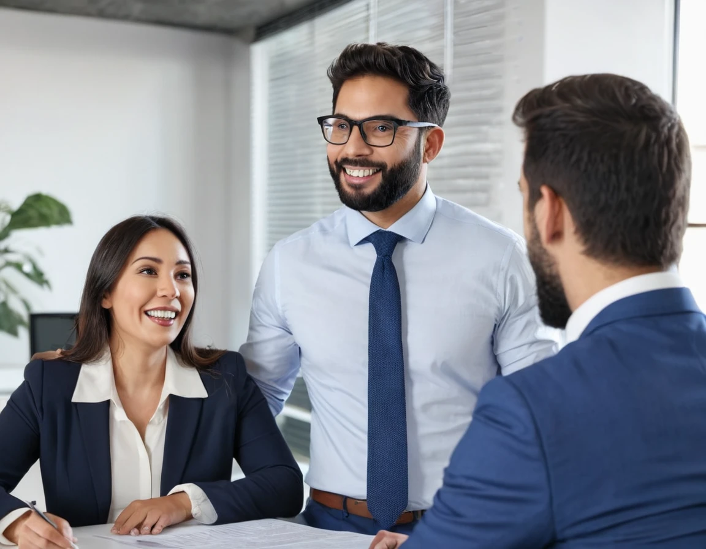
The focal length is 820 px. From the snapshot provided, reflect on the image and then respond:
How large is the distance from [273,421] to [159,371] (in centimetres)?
32

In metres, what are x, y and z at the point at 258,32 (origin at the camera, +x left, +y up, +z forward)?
(0.68, 1.73, 5.87)

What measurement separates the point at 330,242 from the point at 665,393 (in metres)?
1.22

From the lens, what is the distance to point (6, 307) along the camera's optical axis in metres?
5.13

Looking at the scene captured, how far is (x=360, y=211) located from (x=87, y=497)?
924 mm

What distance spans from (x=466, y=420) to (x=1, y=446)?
106 cm

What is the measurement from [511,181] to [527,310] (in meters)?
1.58

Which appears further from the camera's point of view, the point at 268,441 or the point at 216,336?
the point at 216,336

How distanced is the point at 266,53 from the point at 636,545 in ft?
17.4

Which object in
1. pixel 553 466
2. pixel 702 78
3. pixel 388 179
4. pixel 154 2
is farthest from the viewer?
pixel 154 2

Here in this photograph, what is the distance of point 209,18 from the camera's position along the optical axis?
18.7ft

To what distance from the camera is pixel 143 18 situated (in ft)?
18.8

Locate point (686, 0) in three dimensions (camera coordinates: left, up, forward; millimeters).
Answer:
(-1296, 1063, 3191)

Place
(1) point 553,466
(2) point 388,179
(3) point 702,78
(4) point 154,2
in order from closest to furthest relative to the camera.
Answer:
(1) point 553,466
(2) point 388,179
(3) point 702,78
(4) point 154,2

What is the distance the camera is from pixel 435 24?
397cm

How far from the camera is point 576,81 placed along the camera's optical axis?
1.08 m

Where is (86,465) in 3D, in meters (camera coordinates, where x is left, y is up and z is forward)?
(0.61, -0.44, 1.88)

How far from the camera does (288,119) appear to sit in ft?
18.1

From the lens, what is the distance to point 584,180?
1.05m

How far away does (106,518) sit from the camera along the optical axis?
1.88 meters

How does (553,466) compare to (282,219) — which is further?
(282,219)

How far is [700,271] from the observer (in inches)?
122

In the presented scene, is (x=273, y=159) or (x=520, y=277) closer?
(x=520, y=277)
